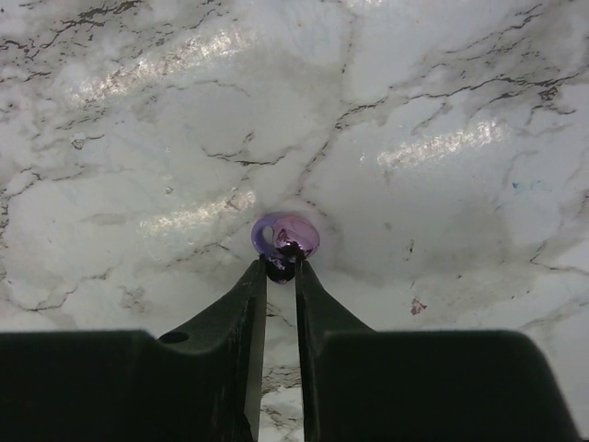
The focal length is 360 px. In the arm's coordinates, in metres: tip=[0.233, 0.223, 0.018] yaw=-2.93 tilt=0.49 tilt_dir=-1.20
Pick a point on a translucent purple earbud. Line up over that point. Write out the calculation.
Translucent purple earbud: pixel (295, 237)
Going straight down, the gripper lands at: (282, 268)
Offset right in the picture: about 0.005 m
Offset up in the picture: about 0.014 m
Picture right, in the arm's axes = (cos(yaw), sin(yaw)) = (cos(-2.93), sin(-2.93)) = (-0.978, -0.210)
Picture up, in the arm's axes = (-sin(yaw), cos(yaw)) = (0.210, -0.978)
Move = offset right * picture right + offset up * picture up = 0.005 * (-0.978, -0.210) + 0.014 * (0.210, -0.978) = (-0.002, -0.015) m
New position = tip + move = (0.233, 0.223) + (-0.002, -0.015) = (0.231, 0.208) m
Length of the move = sqrt((-0.002)^2 + (-0.015)^2) = 0.015 m
Lined up before the move (within 0.02 m)? 0.015 < 0.02, so yes
